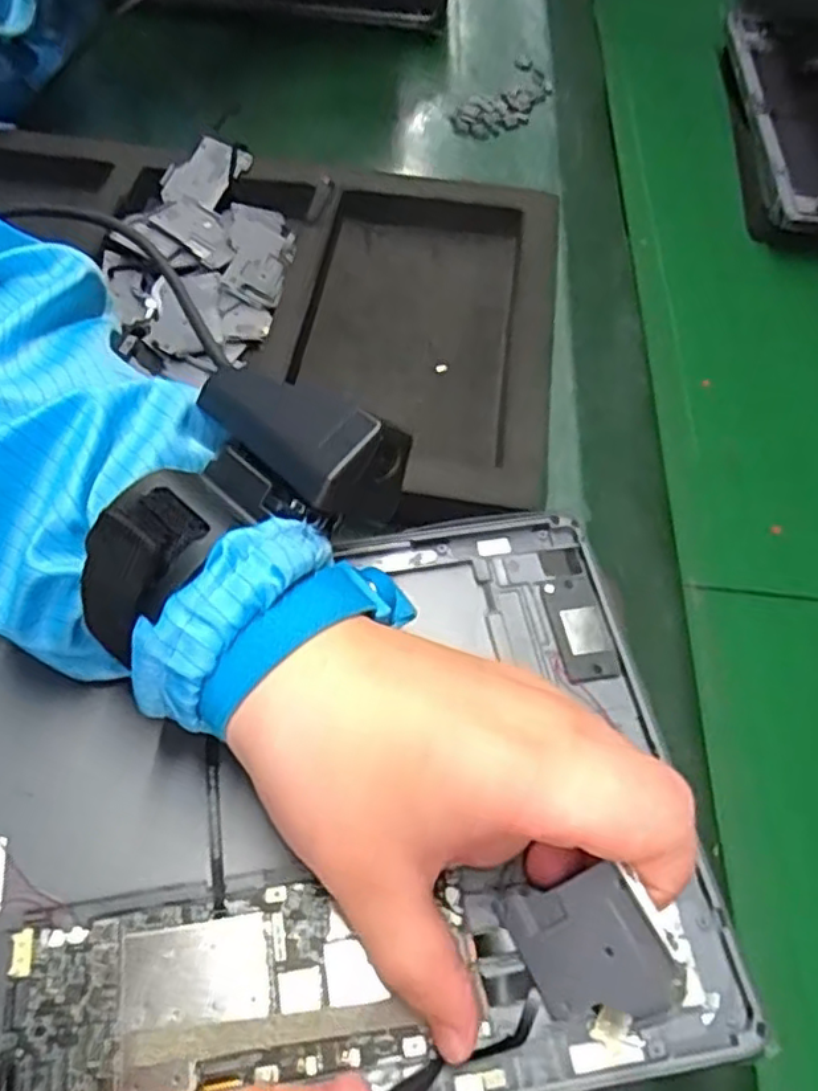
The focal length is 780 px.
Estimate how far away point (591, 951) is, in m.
0.19
